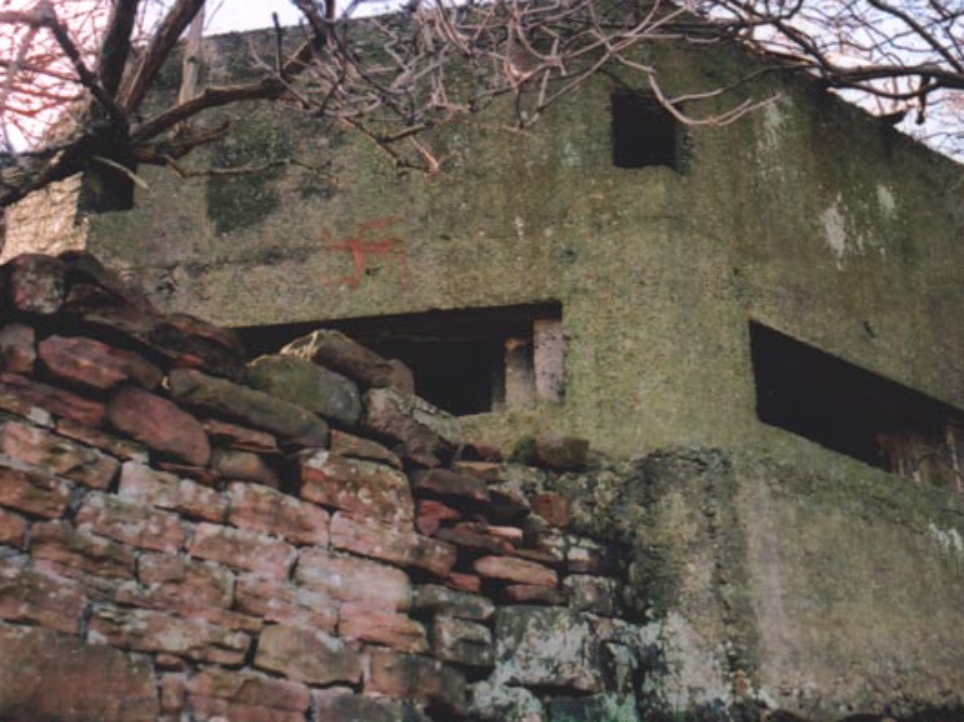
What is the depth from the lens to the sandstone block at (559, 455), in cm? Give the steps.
Opposite edges: (536, 454), (589, 451)
True size across the view ≈ 20.9 cm
Size in pixels = √((589 − 536)² + (454 − 451)²) = 53 px
Focal length ≈ 1180 px
Distance = focal length × true size ÷ size in pixels = 1180 × 20.9 ÷ 53 = 465.3 cm
